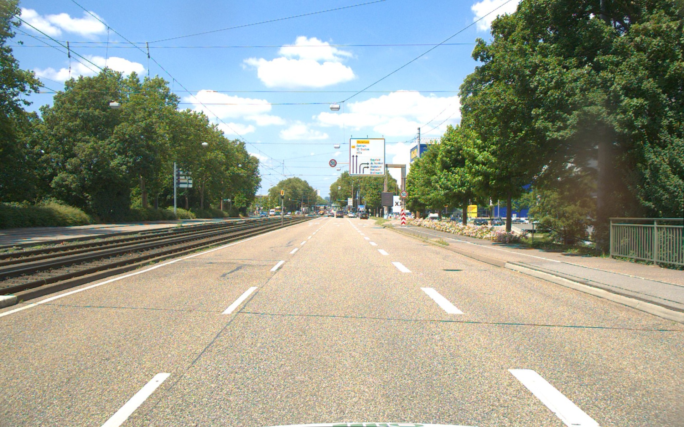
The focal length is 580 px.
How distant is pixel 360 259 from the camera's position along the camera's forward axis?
55.9ft

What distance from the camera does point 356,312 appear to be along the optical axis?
26.7 feet

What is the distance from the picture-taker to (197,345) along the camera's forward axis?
6.12 m

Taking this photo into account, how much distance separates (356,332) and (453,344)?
3.85 feet

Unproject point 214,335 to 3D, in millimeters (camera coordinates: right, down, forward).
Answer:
(-1521, 1360, 6557)

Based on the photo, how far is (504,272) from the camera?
13929mm

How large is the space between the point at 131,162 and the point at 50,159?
271 inches

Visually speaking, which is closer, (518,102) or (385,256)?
(385,256)

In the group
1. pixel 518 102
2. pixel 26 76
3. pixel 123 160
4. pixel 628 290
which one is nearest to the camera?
pixel 628 290

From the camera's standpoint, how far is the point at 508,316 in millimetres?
7989

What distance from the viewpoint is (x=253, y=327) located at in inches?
278

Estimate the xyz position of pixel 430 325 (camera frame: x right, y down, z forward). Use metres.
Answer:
(1.06, 1.40, 7.33)

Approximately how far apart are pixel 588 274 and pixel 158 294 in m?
8.02

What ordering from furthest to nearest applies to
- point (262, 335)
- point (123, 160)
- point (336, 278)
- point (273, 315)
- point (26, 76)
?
1. point (123, 160)
2. point (26, 76)
3. point (336, 278)
4. point (273, 315)
5. point (262, 335)

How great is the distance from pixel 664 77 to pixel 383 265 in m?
9.16

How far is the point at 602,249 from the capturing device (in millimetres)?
18798

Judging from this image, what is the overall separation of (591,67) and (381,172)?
38.3m

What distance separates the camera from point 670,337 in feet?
22.1

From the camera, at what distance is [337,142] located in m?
65.2

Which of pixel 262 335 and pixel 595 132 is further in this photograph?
pixel 595 132

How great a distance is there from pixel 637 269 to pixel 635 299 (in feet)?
13.3

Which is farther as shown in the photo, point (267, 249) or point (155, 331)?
point (267, 249)

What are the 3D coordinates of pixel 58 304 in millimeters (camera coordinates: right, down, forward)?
(-4190, 1313, 8345)
